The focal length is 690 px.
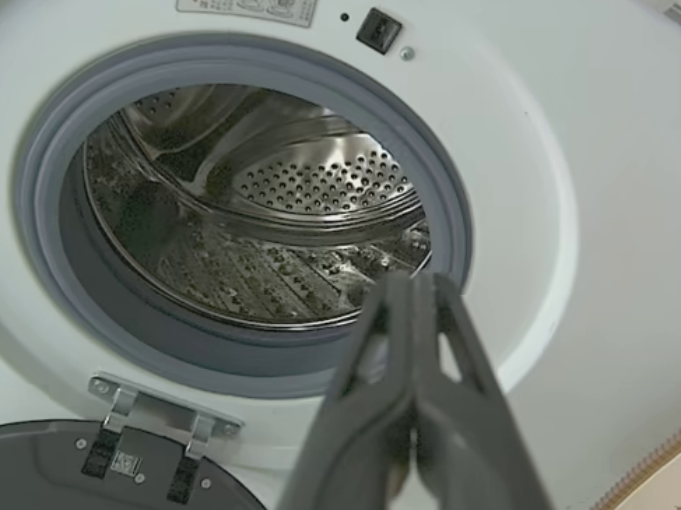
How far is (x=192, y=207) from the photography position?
94.6cm

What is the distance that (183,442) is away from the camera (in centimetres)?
66.2

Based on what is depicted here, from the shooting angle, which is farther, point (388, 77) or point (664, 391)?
point (664, 391)

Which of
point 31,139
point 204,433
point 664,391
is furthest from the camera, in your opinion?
point 204,433

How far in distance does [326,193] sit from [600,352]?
480 mm

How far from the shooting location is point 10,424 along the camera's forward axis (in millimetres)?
607

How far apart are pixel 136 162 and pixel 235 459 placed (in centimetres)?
42.1

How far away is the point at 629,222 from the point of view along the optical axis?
0.482 metres

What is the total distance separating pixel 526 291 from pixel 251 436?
1.039 ft

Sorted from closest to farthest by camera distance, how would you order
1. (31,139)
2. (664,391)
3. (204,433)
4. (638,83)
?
(638,83)
(31,139)
(664,391)
(204,433)

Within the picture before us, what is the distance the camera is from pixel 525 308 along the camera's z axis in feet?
1.836

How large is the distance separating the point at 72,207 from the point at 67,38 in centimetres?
17.3

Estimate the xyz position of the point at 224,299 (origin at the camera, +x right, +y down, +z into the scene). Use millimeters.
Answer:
(-121, 47, 735)

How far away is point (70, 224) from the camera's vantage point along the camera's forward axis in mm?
576

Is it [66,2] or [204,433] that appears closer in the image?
[66,2]

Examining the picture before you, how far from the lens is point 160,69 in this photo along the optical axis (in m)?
0.454

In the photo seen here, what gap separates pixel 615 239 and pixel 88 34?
0.382 m

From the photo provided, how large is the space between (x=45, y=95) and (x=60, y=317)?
216 mm

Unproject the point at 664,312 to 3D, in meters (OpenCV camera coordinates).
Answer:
(0.259, 0.046, 0.532)

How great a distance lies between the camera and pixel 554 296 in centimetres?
54.1

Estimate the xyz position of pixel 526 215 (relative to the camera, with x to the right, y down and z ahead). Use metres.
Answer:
(0.137, -0.029, 0.504)

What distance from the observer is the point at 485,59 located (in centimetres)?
42.9

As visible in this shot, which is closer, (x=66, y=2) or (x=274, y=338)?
(x=66, y=2)
